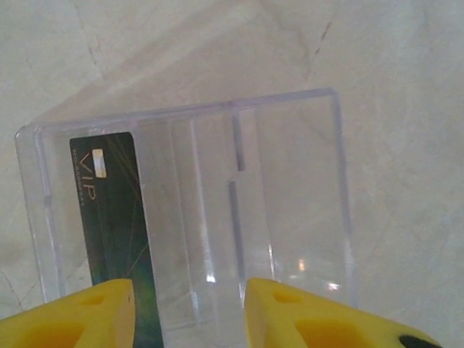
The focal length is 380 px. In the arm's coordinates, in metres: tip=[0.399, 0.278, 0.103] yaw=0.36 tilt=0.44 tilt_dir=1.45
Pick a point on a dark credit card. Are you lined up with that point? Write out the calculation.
Dark credit card: pixel (114, 233)
Spot straight below the gripper: (148, 219)
Gap right in the picture ≈ -0.017 m
Gap up in the picture ≈ 0.003 m
Picture right, in the arm's axes = (cos(yaw), sin(yaw)) = (cos(0.36), sin(0.36)) = (0.936, 0.352)
Picture up, in the arm's axes = (-sin(yaw), cos(yaw)) = (-0.352, 0.936)
Move = gap right × picture right + gap up × picture up = -0.017 × (0.936, 0.352) + 0.003 × (-0.352, 0.936) = (-0.017, -0.003) m
Target = tip + move = (0.399, 0.278) + (-0.017, -0.003) = (0.382, 0.275) m
Length of the move = √((-0.017)² + (-0.003)²) = 0.017 m
Lined up (within 0.02 m)? 0.017 < 0.02, so yes
